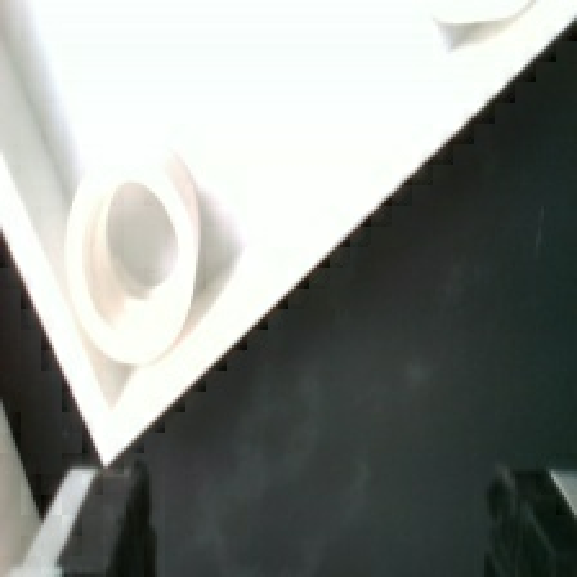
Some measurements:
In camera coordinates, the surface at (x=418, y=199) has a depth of 149 millimetres.
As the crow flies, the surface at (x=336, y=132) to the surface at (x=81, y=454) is 110 millimetres.
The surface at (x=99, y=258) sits 121 millimetres from the camera.
